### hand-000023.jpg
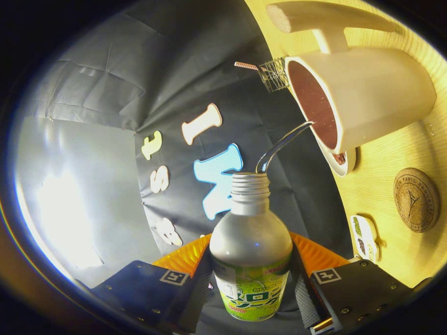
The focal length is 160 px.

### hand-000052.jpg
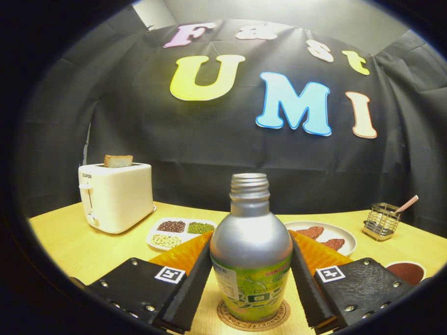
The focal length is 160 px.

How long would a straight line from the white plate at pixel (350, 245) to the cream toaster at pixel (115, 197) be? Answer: Approximately 48.8 cm.
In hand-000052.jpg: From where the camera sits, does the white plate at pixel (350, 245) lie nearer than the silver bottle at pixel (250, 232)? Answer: No.
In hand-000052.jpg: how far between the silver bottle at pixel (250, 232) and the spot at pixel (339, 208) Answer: Approximately 66.4 cm.
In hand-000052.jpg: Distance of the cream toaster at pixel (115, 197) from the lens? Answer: Approximately 26.4 cm.
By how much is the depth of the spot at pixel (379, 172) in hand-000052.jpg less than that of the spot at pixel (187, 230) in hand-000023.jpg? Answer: 32.1 cm.
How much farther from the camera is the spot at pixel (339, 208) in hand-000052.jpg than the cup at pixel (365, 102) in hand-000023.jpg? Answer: 49.4 cm.
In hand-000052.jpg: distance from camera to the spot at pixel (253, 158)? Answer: Approximately 55.0 cm.
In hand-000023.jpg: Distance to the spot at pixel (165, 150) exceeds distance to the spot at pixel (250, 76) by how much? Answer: Approximately 29.8 cm.
